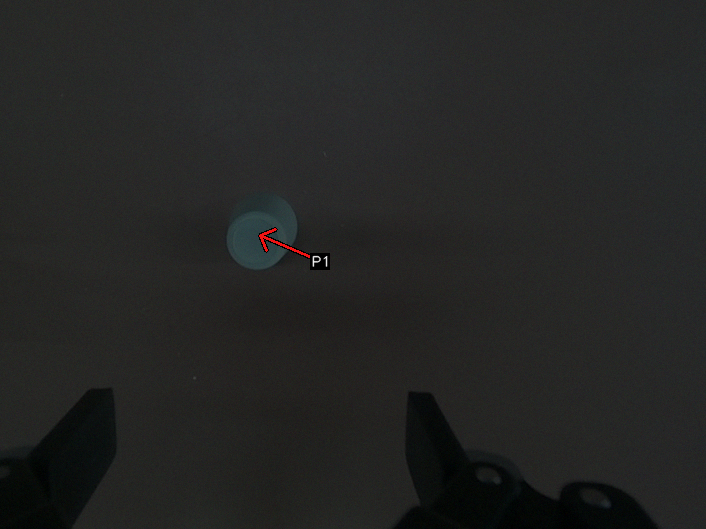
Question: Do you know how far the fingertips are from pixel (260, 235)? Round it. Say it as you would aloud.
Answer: thirty centimetres

